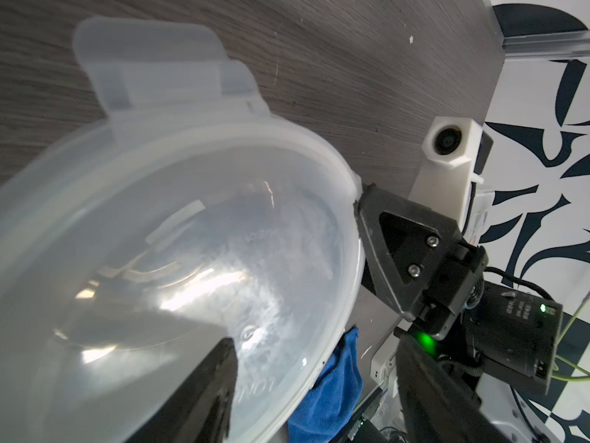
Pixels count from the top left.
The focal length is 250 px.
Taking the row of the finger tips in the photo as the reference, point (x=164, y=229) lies above it.
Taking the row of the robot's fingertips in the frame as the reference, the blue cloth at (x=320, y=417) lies below it.
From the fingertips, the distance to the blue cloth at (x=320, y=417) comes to 273 millimetres.
